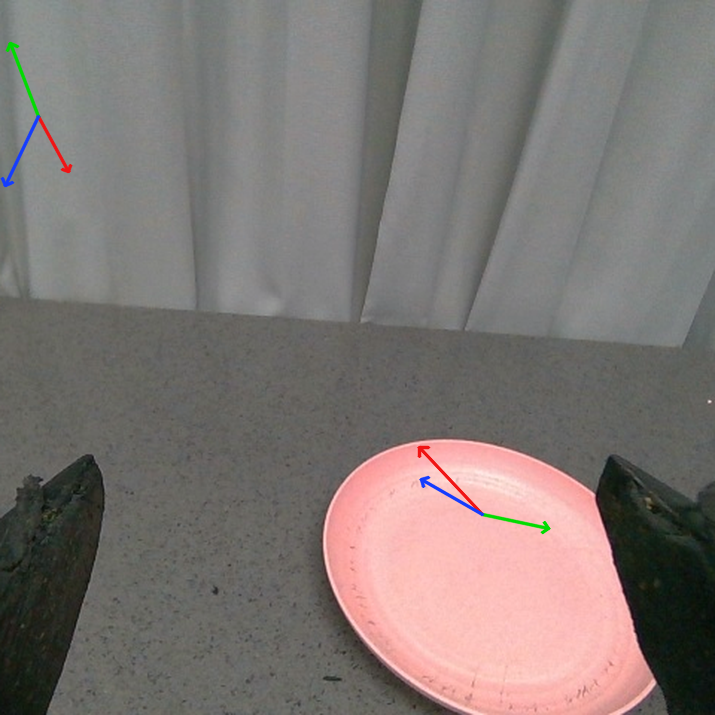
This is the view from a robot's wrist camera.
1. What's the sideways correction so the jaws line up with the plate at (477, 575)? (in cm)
12 cm right
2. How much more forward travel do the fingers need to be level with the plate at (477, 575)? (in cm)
approximately 20 cm
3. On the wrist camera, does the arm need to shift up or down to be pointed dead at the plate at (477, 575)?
down
